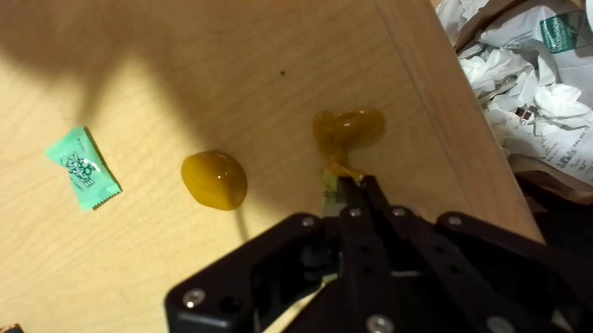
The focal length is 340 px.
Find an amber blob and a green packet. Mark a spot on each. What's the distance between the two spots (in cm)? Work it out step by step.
Amber blob: pixel (215, 181), depth ≈ 21.6 cm
Green packet: pixel (85, 167), depth ≈ 24.9 cm
Gap across the image ≈ 10.4 cm
Depth gap = 24.9 - 21.6 = 3.3 cm
Total distance = √(gap across the image² + depth gap²) = √(10.4² + 3.3²) = 10.9 cm
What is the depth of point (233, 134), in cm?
21.5
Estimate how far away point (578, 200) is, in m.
0.483
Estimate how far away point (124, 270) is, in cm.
26.6
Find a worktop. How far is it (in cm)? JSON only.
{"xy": [138, 272], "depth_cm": 26.1}
